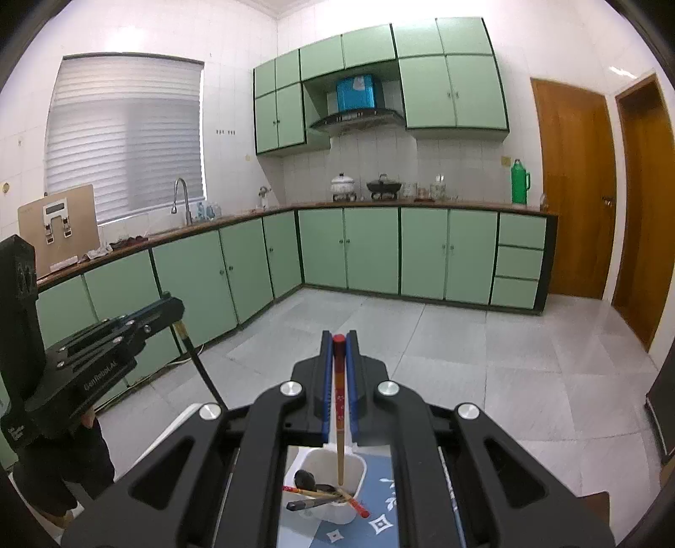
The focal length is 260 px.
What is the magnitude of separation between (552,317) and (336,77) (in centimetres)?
275.9

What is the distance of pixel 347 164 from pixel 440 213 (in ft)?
3.961

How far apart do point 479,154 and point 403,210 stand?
3.169ft

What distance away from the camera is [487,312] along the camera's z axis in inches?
68.80

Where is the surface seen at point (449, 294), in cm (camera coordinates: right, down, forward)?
(85.7, 14.9, 187.2)

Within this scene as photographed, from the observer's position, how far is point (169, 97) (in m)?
1.428

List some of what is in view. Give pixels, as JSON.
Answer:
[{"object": "red-topped wooden chopstick", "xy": [340, 426]}, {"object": "blue patterned mat", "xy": [382, 523]}]

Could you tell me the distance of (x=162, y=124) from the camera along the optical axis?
57.50 inches

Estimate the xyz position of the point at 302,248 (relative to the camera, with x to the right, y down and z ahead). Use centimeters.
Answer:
(-34.0, -25.0, 239.7)

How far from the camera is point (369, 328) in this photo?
1.732 meters

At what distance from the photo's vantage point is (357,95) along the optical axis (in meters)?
1.891

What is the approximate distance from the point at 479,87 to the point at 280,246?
2.073 metres

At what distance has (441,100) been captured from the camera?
1.473m

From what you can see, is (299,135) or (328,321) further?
(299,135)

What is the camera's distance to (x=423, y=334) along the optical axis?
1.589 m

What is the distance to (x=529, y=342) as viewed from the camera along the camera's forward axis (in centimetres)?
129.7

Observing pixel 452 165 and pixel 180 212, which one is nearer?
pixel 180 212

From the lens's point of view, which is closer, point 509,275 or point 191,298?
point 191,298
